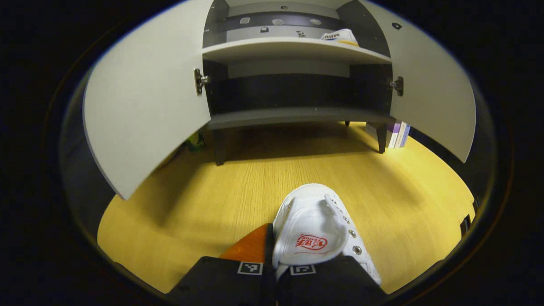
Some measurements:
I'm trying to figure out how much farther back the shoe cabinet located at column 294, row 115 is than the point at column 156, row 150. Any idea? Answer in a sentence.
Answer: Depth-wise, the shoe cabinet located at column 294, row 115 exceeds the point at column 156, row 150 by 14.6 cm.
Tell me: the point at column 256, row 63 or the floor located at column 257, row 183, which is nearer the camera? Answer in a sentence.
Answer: Of the two, the point at column 256, row 63 and the floor located at column 257, row 183, the one nearest the camera is the floor located at column 257, row 183.
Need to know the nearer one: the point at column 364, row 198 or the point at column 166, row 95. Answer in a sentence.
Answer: Depth-wise, of the point at column 364, row 198 and the point at column 166, row 95, the nearer is the point at column 166, row 95.
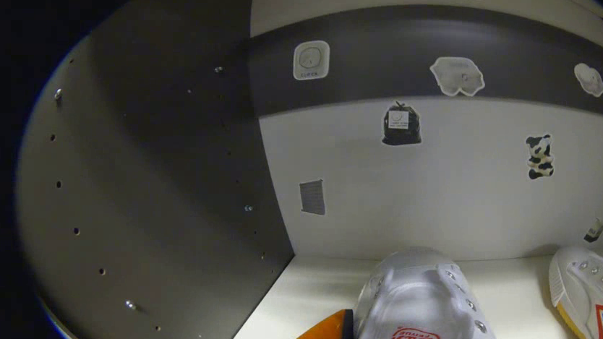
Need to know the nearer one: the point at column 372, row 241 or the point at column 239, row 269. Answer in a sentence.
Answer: Depth-wise, of the point at column 372, row 241 and the point at column 239, row 269, the nearer is the point at column 239, row 269.
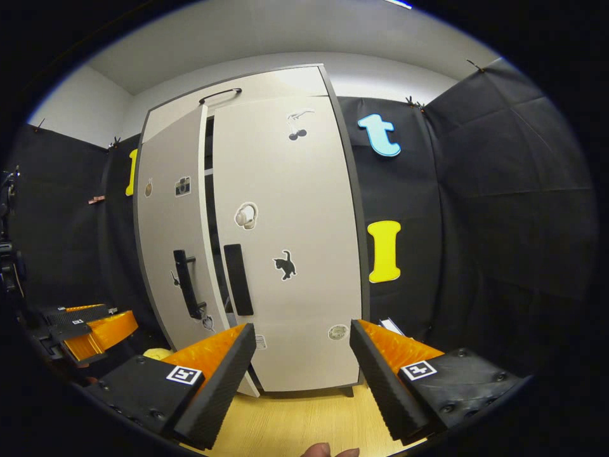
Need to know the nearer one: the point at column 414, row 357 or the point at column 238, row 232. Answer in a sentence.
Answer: Depth-wise, of the point at column 414, row 357 and the point at column 238, row 232, the nearer is the point at column 414, row 357.
